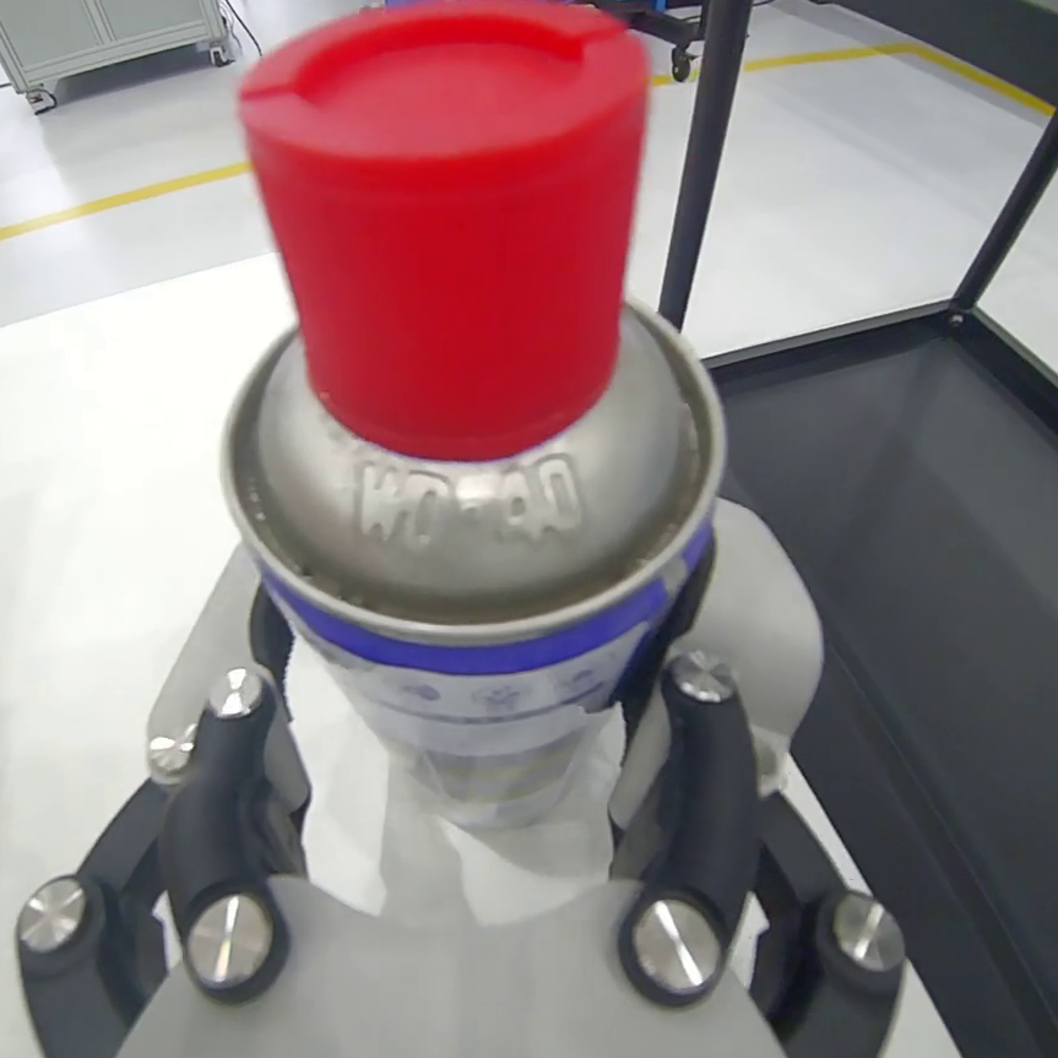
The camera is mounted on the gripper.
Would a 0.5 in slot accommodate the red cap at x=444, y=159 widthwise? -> no
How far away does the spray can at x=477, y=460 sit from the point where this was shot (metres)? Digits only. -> 0.066
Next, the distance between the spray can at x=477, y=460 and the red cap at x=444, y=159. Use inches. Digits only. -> 1.2
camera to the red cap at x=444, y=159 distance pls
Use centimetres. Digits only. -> 4.0
